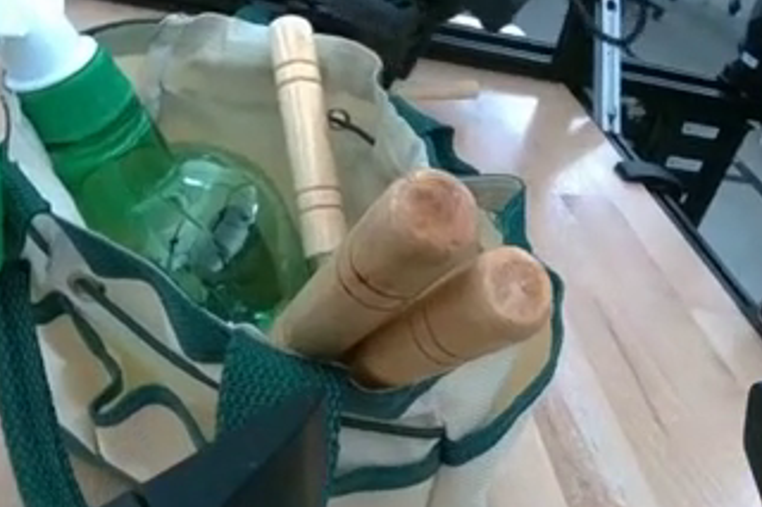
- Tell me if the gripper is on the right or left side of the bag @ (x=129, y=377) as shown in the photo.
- Right.
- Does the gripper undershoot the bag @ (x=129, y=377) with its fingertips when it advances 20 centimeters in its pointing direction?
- Nope.
